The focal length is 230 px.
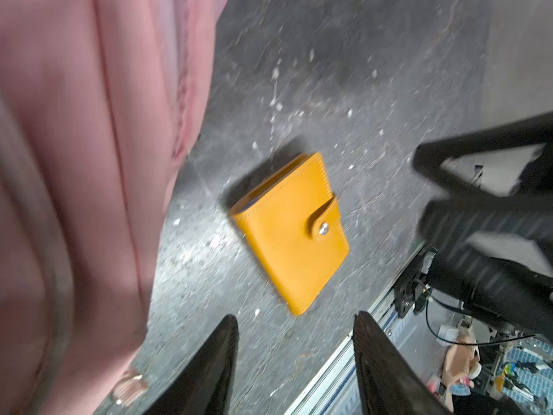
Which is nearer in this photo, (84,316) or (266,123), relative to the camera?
(84,316)

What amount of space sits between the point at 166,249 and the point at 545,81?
0.67 metres

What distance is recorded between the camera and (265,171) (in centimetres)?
16.9

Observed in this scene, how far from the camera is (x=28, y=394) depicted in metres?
0.08

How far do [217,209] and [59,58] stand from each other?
10.2 centimetres

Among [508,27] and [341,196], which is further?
[508,27]

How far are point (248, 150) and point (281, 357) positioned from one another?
0.18 meters

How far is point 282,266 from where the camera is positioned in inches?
6.85

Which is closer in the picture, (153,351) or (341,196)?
(153,351)

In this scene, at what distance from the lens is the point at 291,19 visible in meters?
0.15

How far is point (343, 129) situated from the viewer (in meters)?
0.21

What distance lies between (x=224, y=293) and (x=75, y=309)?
3.74 inches

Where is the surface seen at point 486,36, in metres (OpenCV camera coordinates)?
(0.383, -0.290, 0.377)

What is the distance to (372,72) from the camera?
0.700 ft

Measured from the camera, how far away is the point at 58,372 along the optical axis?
0.276 ft

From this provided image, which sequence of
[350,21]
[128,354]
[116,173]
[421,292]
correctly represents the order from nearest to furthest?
[116,173] < [128,354] < [350,21] < [421,292]

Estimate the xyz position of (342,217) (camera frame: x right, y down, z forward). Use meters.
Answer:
(0.068, 0.009, 0.232)

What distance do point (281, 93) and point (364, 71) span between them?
0.328 feet

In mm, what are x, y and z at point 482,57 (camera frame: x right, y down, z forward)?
(383, -259, 386)

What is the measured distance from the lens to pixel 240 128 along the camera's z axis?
15.0 cm

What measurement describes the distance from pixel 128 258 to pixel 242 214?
0.07m

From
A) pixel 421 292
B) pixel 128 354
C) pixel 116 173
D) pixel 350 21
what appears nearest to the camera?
pixel 116 173

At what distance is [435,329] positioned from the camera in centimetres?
51.4
